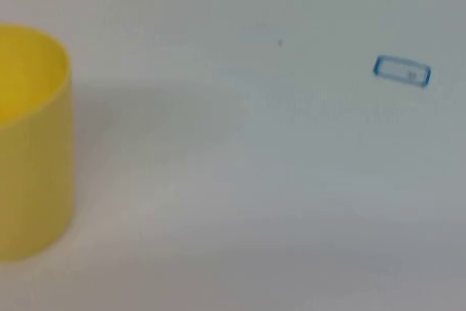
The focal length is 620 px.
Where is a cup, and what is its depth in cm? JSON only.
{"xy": [25, 145], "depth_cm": 25.6}
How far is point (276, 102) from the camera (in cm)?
39.9
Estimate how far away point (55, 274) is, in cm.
28.8
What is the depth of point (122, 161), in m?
0.346
